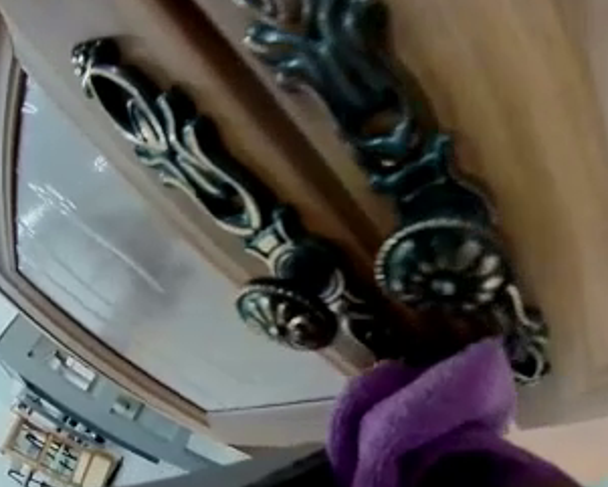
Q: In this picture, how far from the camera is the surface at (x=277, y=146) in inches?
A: About 3 inches
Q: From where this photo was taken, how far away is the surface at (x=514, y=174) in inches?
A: About 3 inches
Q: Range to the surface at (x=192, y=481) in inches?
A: About 3 inches
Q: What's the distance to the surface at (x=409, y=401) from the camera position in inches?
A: About 3 inches
